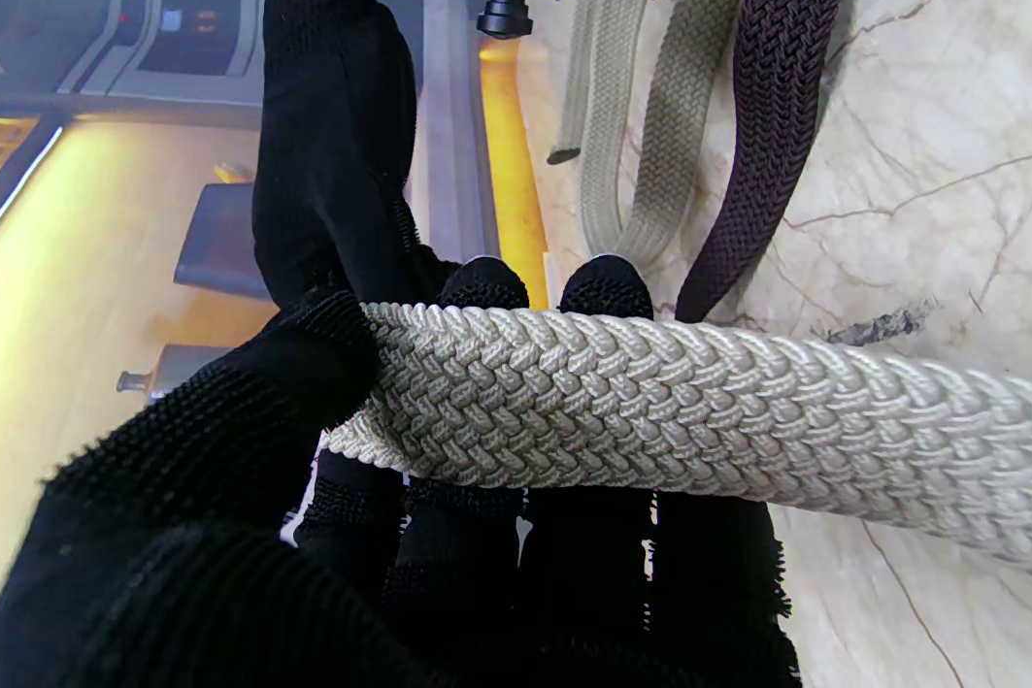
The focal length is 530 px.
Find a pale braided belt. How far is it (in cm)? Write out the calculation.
Position in the image: (530, 398)
Edge pixels: (707, 493), (736, 330)
Size in the image = √((736 - 707)² + (493 - 330)²) = 166 px
True size ≈ 3.1 cm
Distance from the camera = focal length × true size / size in the image = 530 × 3.1 / 166 = 9.9 cm
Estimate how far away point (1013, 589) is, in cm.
14.2
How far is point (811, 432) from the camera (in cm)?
9.3
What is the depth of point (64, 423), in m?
0.46
